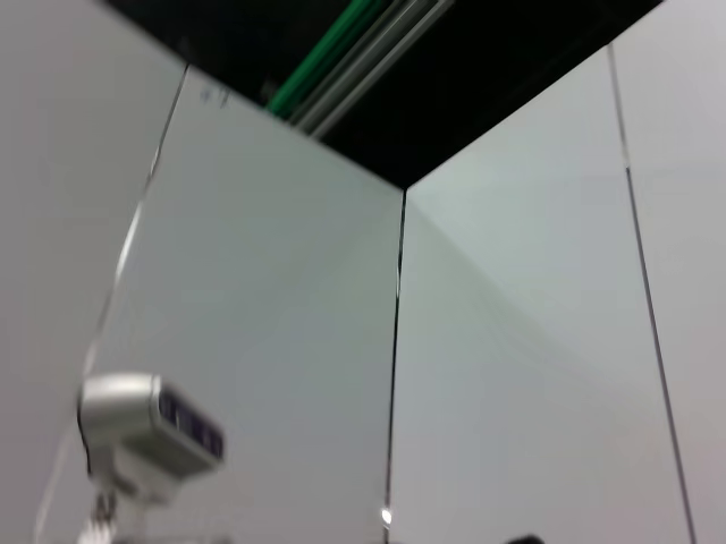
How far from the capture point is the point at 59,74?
76.9 centimetres

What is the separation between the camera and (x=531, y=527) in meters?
0.652

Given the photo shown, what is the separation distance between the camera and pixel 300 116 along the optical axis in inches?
93.72

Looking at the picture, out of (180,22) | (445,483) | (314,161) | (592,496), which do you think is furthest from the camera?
(180,22)

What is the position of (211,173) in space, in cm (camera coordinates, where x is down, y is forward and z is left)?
(-12.3, 85.0, 19.6)

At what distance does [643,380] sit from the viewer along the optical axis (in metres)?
0.613

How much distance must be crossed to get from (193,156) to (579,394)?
1.714 feet

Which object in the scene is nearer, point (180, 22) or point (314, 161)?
point (314, 161)

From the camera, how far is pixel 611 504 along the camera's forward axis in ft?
1.949

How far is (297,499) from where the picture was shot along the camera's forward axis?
77.0 centimetres

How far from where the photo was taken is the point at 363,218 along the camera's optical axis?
0.983 m

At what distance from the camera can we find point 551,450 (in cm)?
66.4

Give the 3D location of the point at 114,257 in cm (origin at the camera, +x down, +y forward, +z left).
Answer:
(-1.7, 73.8, 27.4)

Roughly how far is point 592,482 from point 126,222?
0.544 m

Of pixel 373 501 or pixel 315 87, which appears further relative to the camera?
pixel 315 87

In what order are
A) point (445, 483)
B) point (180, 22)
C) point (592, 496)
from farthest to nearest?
point (180, 22), point (445, 483), point (592, 496)

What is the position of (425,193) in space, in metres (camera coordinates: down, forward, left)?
(-0.119, 1.010, -0.082)

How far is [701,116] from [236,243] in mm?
521

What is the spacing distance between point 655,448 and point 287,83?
6.418 ft

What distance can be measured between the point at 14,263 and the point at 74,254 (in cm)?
5.7

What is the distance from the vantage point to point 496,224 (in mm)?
853

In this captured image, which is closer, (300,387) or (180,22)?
(300,387)

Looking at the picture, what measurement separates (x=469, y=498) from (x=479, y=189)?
1.292 ft
